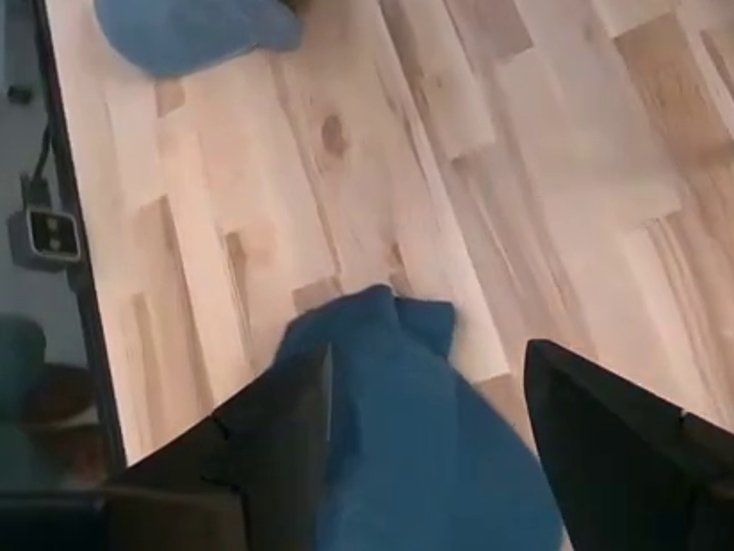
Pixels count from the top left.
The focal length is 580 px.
- Looking at this photo, is the surface at column 127, row 139 or the surface at column 515, row 261 farther from where the picture was taken?
- the surface at column 127, row 139
- what is distance of the surface at column 193, row 341 to the camera
- roughly 45.6cm
- What's the camera depth reading for the surface at column 193, row 238?
- roughly 46.8cm
- Camera-to-surface at column 685, row 453 range?
- roughly 6.3cm
- how far is the surface at column 127, row 139 from the surface at column 193, row 341 in real life
- roughly 19.4cm
- Please compute the straight-line distance between the surface at column 193, row 238 and the surface at column 585, row 320.
- roughly 30.3cm
- Check whether the distance from the camera to the surface at column 585, row 320 exceeds 56cm. Return a boolean.
- false
